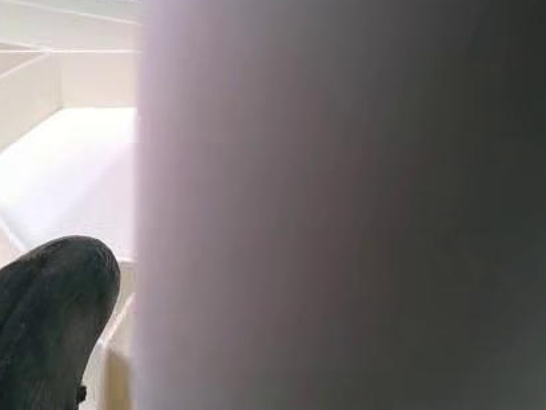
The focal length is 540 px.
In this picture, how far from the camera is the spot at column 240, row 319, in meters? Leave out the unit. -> 0.064
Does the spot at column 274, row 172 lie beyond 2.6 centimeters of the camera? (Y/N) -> Y
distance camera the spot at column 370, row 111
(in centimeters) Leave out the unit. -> 5.7
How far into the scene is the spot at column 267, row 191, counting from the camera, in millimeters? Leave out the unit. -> 61
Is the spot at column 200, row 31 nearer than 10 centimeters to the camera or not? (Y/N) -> Y
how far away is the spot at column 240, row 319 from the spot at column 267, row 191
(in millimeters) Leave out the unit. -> 16
